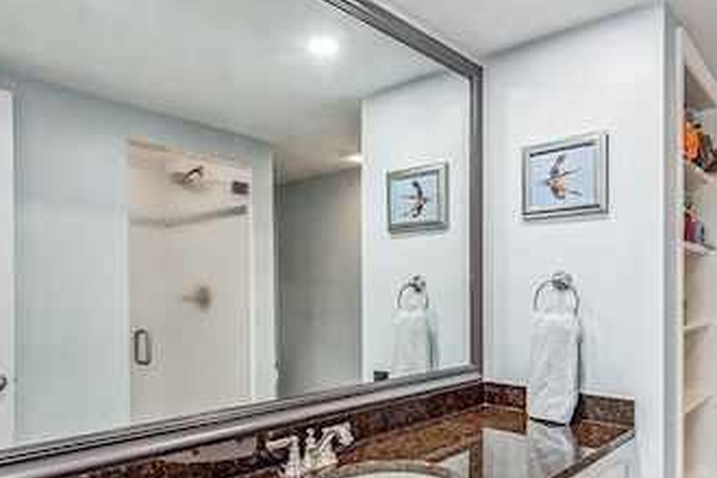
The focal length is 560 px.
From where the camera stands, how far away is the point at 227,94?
1.56 metres

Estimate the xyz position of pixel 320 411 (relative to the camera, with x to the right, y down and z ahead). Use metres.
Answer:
(-0.10, 0.50, 1.58)

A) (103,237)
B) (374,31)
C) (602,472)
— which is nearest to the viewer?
(103,237)

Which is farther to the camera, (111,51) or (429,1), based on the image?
(429,1)

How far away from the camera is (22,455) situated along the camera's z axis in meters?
1.09

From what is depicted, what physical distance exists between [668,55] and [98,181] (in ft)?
5.52

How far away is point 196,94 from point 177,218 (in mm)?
315

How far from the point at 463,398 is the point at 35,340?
1.39 m

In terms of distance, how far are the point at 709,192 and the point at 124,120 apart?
2.30 m

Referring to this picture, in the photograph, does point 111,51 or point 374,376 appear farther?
point 374,376

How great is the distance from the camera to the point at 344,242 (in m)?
1.83

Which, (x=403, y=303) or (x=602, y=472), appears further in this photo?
(x=403, y=303)

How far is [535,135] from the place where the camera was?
2.02 metres

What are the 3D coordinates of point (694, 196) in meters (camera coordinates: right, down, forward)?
(1.53, -0.19, 2.40)

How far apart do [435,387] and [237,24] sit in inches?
50.4

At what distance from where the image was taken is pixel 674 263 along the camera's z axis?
67.5 inches

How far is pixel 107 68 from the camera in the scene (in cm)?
135

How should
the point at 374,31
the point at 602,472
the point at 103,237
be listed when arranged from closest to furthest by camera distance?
the point at 103,237
the point at 602,472
the point at 374,31

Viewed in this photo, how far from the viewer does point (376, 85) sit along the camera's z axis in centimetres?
193

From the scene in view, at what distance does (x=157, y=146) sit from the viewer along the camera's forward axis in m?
1.43

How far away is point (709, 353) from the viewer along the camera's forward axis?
7.49ft

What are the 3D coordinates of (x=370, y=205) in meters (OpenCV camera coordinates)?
(0.05, -0.10, 1.91)

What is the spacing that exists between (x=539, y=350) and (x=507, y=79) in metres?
1.03
